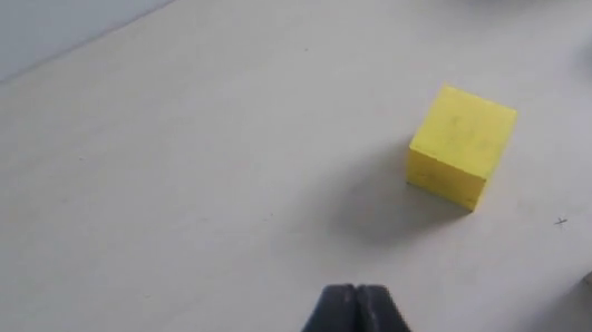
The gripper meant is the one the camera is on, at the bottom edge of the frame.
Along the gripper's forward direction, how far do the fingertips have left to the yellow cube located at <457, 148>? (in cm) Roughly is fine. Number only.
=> 27
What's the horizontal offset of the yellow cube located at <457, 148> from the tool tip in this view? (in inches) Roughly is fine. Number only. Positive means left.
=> -3
